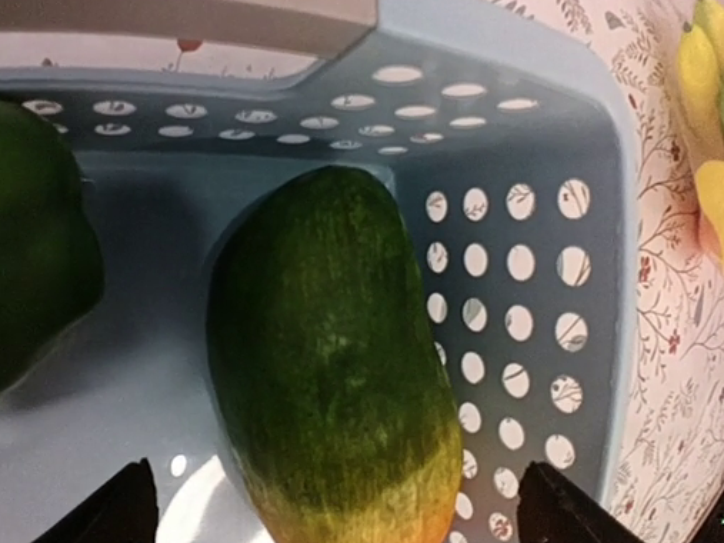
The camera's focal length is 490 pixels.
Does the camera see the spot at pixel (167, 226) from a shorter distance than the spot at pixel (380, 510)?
no
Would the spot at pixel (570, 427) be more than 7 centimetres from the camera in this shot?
yes
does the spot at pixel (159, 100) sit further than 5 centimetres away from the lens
yes
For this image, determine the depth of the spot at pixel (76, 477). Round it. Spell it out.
eleven centimetres
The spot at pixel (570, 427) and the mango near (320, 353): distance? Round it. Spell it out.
six centimetres
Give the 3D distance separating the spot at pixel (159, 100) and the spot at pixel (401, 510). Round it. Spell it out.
ten centimetres
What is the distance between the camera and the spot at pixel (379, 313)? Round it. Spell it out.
ten centimetres
